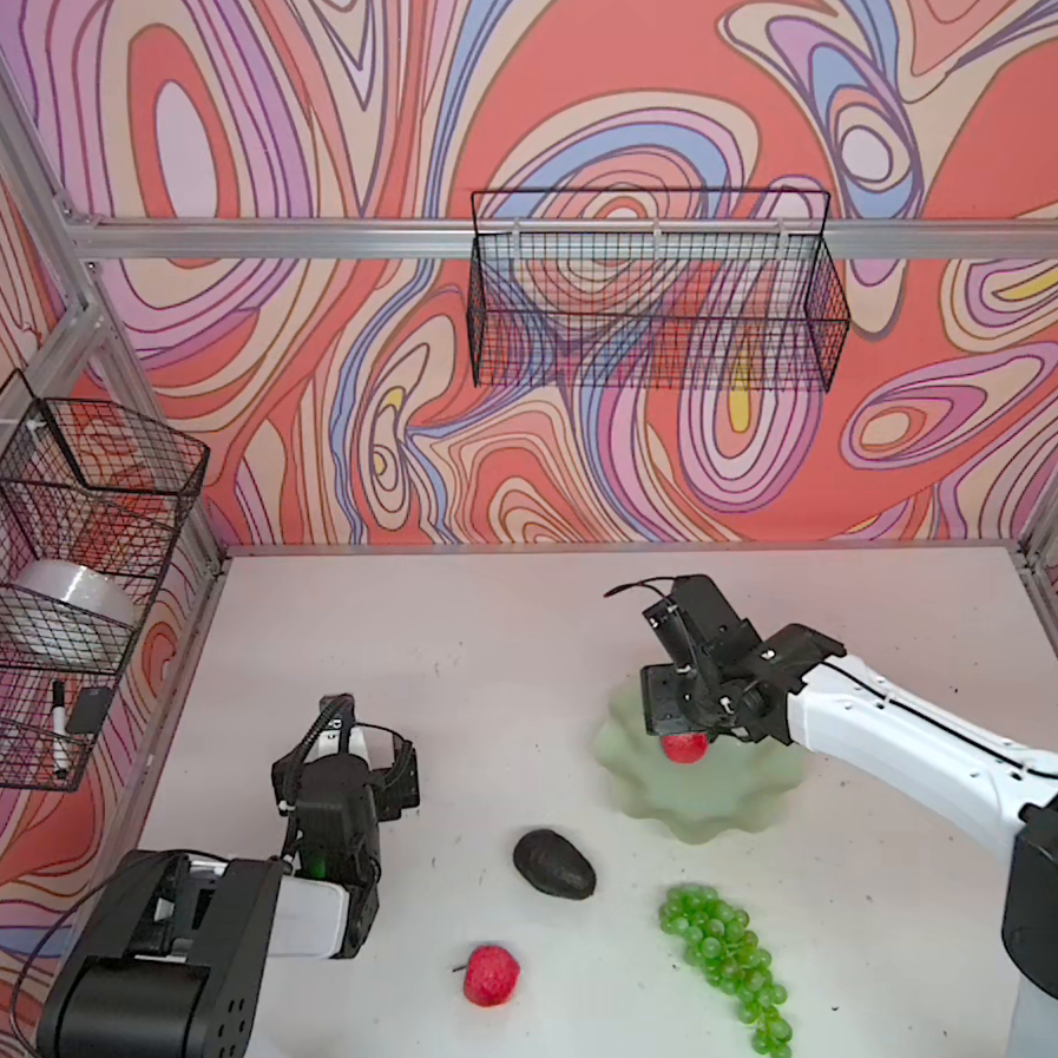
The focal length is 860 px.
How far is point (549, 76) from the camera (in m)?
0.833
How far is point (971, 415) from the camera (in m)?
1.129
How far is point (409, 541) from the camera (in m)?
1.255
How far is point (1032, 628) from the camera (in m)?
1.167
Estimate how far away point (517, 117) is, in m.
0.858
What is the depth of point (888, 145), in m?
0.885
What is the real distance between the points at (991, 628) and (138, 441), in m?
1.051
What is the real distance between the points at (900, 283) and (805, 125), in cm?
21.9
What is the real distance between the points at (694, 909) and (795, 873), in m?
0.152
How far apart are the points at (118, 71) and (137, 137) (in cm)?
5.9
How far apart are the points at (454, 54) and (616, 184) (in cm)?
19.6
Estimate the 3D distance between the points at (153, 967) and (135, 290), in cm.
80.5
